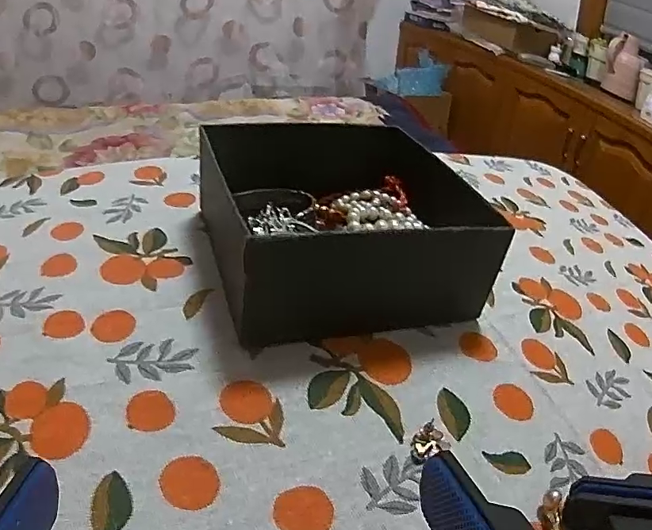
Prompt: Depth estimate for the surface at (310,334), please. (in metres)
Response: ~0.21 meters.

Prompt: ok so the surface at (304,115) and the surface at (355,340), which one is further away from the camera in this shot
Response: The surface at (304,115).

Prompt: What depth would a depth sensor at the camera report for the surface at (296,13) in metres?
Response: ~1.97 meters.

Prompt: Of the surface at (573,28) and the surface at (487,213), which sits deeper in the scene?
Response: The surface at (573,28).

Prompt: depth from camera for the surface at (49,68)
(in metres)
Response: ~1.68 meters.

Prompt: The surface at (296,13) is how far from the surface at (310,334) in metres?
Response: ~2.10 meters.

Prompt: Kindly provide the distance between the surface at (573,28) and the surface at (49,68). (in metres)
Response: ~2.20 meters.

